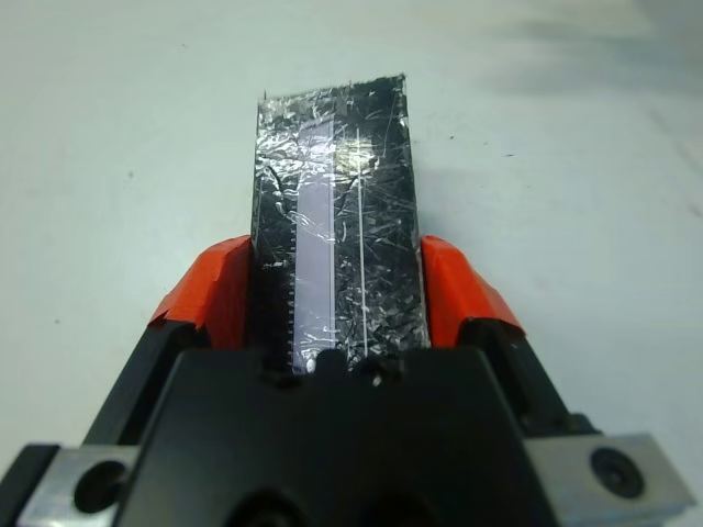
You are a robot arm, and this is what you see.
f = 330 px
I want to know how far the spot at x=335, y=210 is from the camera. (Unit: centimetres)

11.9

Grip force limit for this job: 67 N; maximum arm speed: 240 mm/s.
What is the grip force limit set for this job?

The grip force limit for this job is 67 N.

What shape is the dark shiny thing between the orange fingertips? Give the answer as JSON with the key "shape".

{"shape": "rectangular"}

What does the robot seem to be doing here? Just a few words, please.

Gripping a flat, dark, shiny object

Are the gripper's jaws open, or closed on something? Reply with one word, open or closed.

Closed

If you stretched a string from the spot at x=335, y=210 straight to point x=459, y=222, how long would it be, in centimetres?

6.7

